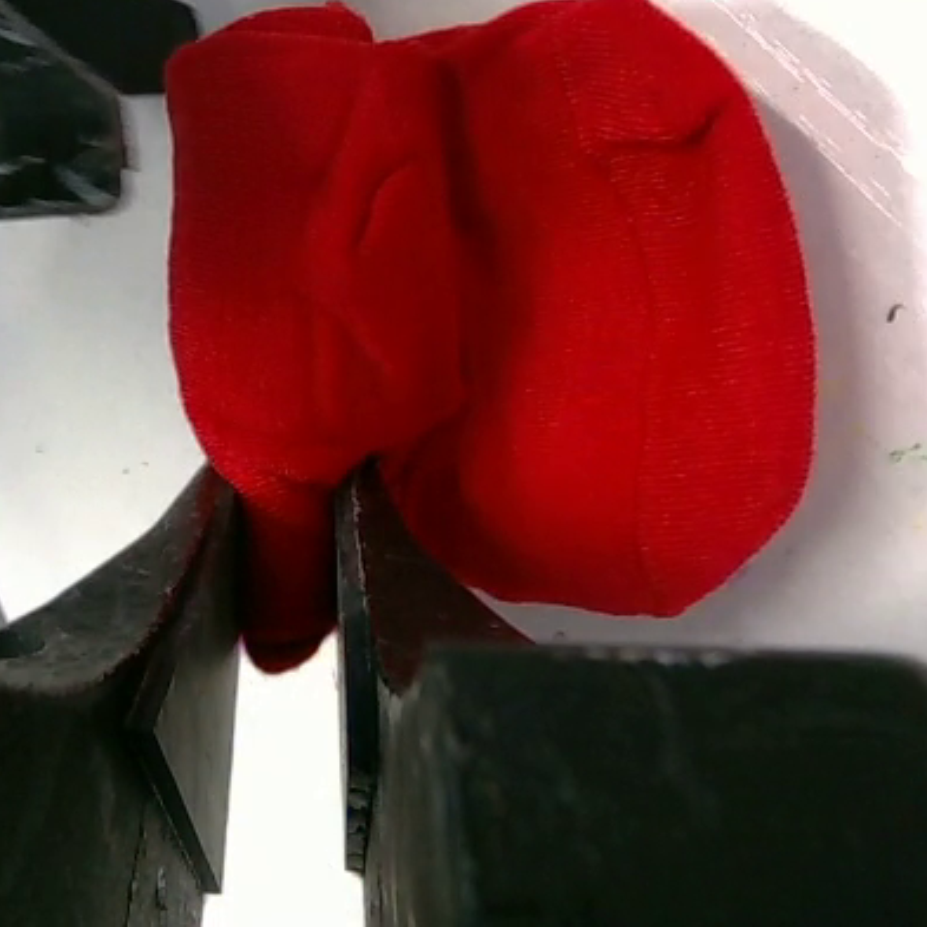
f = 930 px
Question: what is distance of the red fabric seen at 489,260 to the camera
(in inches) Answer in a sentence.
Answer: Along the camera's viewing axis, the red fabric seen at 489,260 is 4.7 inches out.

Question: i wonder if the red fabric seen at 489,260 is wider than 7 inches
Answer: no

